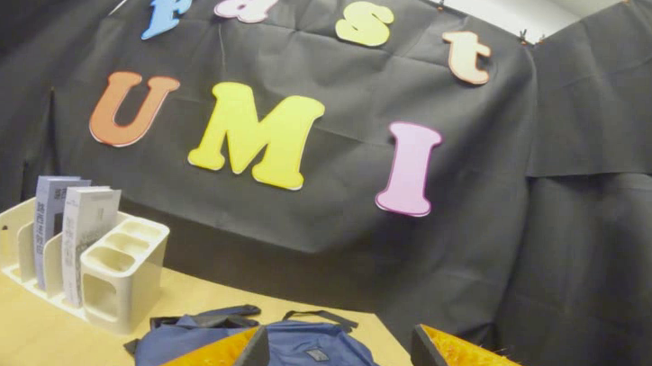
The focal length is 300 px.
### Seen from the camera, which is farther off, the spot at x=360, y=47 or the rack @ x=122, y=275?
The spot at x=360, y=47 is more distant.

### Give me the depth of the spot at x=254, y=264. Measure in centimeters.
The spot at x=254, y=264 sits about 77.3 centimeters away.

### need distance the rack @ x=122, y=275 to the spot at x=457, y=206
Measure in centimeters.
That's roughly 83.5 centimeters.

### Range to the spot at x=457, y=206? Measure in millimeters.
Somewhere near 806 millimeters.

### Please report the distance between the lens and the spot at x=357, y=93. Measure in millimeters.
It's roughly 886 millimeters from the lens.

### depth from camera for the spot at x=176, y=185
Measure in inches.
It's about 31.6 inches away.

